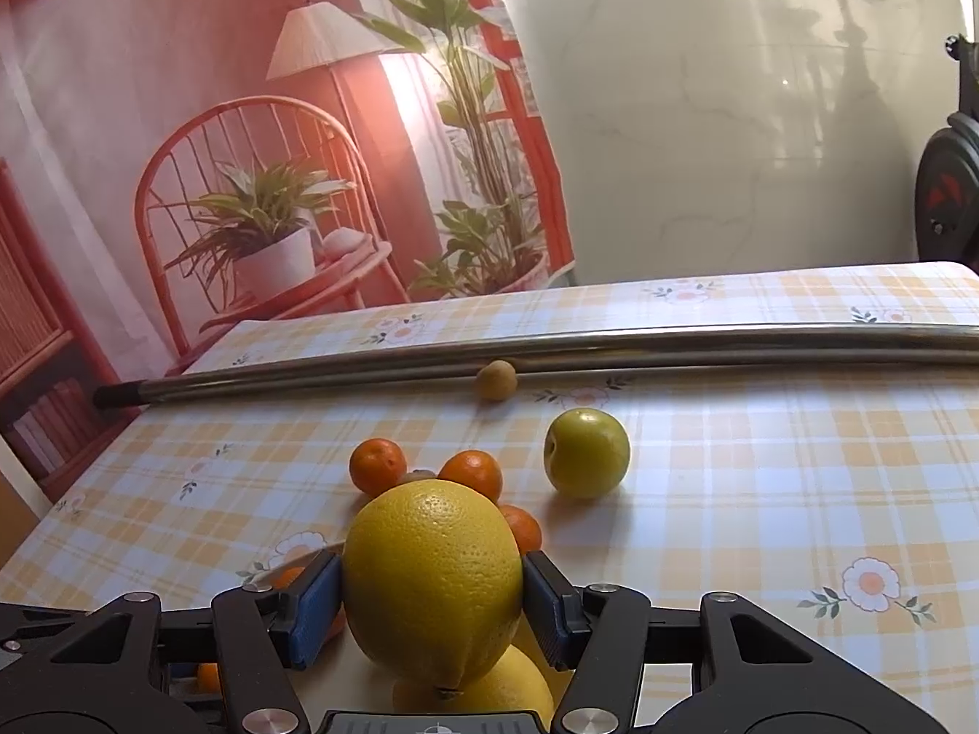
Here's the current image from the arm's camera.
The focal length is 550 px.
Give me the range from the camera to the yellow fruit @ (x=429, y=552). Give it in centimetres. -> 12.3
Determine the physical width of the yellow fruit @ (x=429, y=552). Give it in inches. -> 1.7
